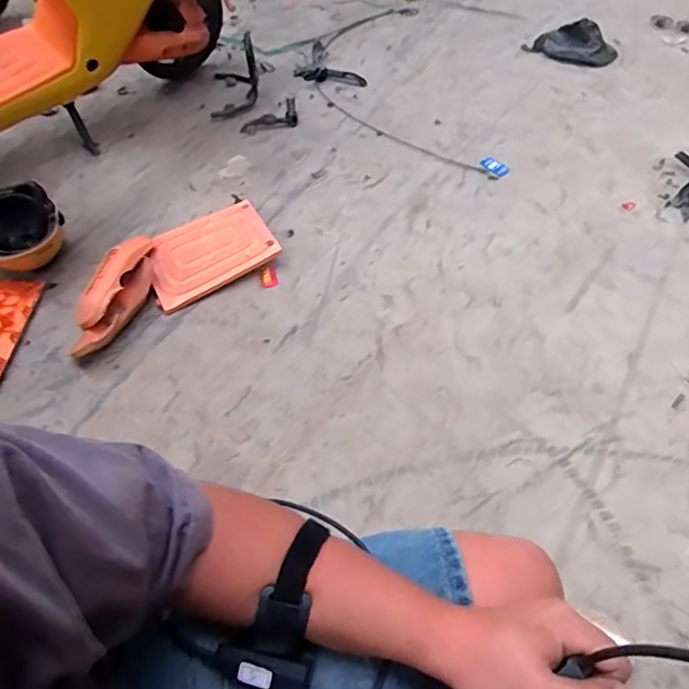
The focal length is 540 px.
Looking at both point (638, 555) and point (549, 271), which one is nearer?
point (638, 555)

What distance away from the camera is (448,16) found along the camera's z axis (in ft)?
7.892

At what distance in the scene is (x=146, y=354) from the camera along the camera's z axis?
1229 mm

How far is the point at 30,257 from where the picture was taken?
49.86 inches

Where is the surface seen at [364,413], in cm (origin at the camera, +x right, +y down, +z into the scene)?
(4.2, 14.6, 114.4)

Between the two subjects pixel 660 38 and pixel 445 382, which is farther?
pixel 660 38

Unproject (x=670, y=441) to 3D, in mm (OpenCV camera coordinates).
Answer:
(655, 194, 1093)

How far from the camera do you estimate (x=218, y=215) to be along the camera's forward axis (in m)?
1.454

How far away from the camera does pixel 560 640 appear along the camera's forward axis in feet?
1.117

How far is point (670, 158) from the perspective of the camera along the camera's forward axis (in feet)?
5.480

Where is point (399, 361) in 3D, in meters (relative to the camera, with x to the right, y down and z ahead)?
(0.124, 0.038, 1.224)

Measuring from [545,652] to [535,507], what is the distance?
72.9 centimetres

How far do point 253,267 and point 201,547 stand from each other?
1.052m

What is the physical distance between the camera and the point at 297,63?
6.899 feet

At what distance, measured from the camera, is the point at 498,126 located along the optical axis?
1.816 meters

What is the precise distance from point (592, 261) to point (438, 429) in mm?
665

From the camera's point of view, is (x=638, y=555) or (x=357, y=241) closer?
(x=638, y=555)

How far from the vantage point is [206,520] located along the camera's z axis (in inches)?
15.16

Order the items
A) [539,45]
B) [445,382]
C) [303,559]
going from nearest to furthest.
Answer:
[303,559]
[445,382]
[539,45]

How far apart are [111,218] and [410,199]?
0.840 metres

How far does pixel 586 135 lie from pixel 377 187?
74.0 cm

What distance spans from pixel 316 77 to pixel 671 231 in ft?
4.344

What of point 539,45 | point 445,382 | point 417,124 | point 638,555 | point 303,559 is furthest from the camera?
point 539,45
